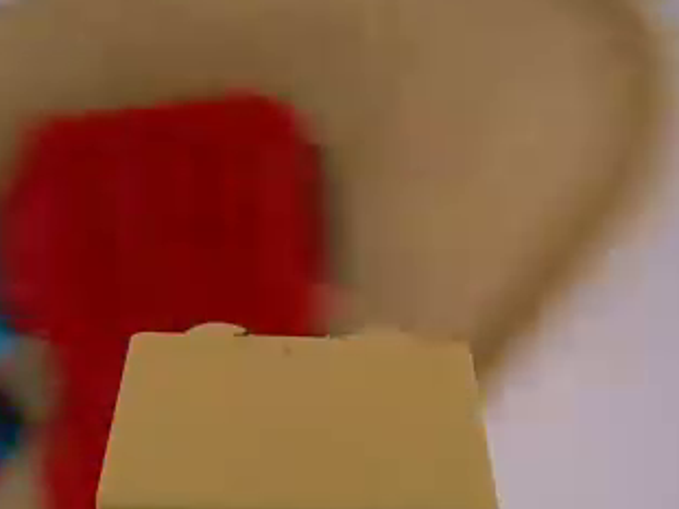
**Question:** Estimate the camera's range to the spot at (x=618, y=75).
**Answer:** The spot at (x=618, y=75) sits about 166 mm away.

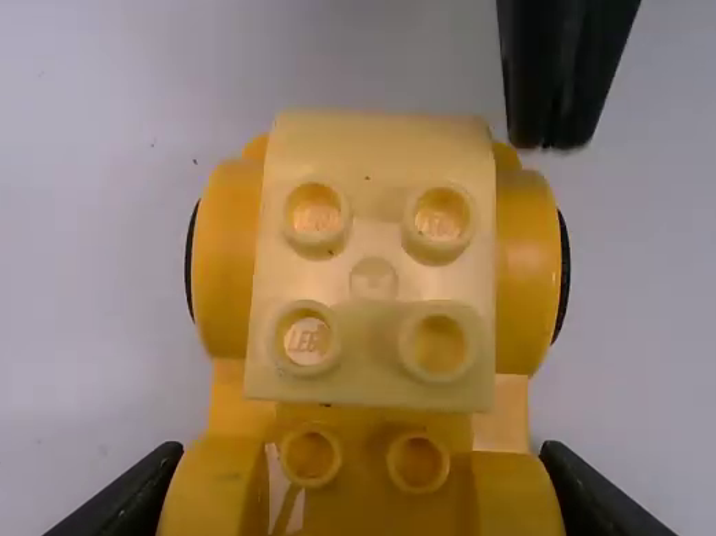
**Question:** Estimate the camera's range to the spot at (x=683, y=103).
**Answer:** The spot at (x=683, y=103) sits about 116 mm away.

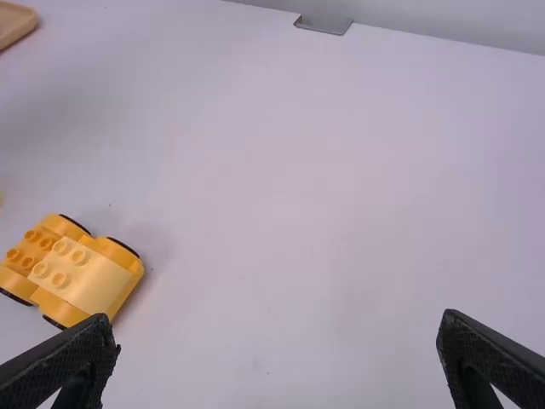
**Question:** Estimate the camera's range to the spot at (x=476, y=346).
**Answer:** The spot at (x=476, y=346) sits about 77 mm away.

